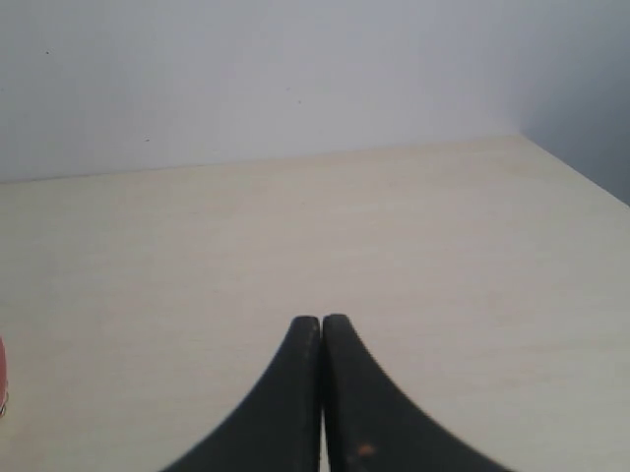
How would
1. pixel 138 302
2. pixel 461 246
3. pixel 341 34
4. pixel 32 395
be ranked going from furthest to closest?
1. pixel 341 34
2. pixel 461 246
3. pixel 138 302
4. pixel 32 395

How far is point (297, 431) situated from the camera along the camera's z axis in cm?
7.0

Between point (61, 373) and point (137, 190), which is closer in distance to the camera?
point (61, 373)

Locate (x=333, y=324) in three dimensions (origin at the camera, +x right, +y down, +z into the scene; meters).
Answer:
(0.004, 0.024, 0.110)

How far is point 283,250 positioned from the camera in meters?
0.491

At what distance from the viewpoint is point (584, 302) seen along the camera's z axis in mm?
406

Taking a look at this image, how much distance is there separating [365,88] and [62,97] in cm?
38.4

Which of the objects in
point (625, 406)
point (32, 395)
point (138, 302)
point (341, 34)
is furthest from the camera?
point (341, 34)

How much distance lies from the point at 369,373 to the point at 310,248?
404 millimetres

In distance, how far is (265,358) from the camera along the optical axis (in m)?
0.369

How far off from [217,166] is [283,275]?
0.277m

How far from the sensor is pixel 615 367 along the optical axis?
13.68 inches

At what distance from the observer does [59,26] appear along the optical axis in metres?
0.562

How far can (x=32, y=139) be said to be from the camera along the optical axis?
63.3 centimetres

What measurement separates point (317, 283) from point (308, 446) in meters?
0.377

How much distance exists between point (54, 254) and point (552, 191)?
55.3cm

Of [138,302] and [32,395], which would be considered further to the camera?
[138,302]

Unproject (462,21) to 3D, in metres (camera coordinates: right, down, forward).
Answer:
(0.187, -0.246, 0.615)

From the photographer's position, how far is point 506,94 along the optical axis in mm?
681

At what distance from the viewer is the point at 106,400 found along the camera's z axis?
342mm

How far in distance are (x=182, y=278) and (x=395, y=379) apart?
0.220 meters

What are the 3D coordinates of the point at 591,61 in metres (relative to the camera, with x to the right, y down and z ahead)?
(0.379, -0.212, 0.669)

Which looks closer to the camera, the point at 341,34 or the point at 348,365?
the point at 348,365
